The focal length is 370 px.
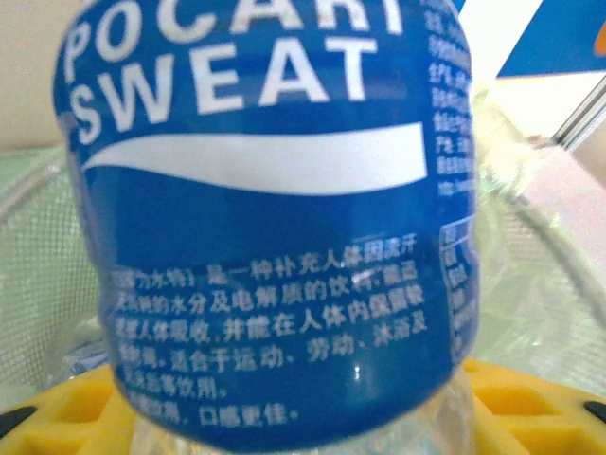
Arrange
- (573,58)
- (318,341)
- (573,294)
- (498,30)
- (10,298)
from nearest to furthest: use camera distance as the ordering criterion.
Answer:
(318,341) → (10,298) → (573,294) → (498,30) → (573,58)

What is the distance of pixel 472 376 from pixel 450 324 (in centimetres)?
1.8

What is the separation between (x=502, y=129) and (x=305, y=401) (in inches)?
7.04

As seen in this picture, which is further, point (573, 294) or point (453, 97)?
point (573, 294)

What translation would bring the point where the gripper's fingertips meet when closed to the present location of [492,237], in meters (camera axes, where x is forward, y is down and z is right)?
(0.092, -0.030, 0.093)

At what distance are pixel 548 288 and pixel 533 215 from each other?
3.4 centimetres

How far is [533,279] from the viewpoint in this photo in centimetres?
17.0

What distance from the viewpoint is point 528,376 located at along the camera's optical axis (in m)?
0.07

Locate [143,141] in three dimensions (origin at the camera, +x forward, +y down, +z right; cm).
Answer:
(5.2, -1.2, -2.2)

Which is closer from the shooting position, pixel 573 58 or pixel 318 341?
pixel 318 341

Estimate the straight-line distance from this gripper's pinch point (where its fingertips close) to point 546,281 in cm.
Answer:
13.3

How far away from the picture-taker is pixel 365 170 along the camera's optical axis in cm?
5.3

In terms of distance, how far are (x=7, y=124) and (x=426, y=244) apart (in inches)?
18.90

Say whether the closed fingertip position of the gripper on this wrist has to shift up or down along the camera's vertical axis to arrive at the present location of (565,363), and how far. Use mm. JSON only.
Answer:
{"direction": "down", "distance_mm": 22}

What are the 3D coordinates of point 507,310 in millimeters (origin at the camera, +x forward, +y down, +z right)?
(174, 39, 96)

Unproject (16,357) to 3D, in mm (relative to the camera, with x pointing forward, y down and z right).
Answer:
(144, 51, -112)

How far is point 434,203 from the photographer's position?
0.06m

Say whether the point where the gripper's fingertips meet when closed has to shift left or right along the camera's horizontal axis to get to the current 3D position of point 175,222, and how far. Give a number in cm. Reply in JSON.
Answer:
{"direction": "left", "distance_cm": 2.0}

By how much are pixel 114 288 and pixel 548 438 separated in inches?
2.88

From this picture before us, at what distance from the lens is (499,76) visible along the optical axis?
0.58 metres

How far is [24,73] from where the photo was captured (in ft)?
1.17

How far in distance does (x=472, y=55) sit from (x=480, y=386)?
0.57m

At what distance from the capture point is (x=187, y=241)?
0.173 ft

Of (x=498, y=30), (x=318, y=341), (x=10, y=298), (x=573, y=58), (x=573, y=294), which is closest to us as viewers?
(x=318, y=341)

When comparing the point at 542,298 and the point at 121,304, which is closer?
the point at 121,304

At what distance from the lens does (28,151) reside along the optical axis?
1.334 feet

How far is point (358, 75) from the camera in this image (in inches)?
2.03
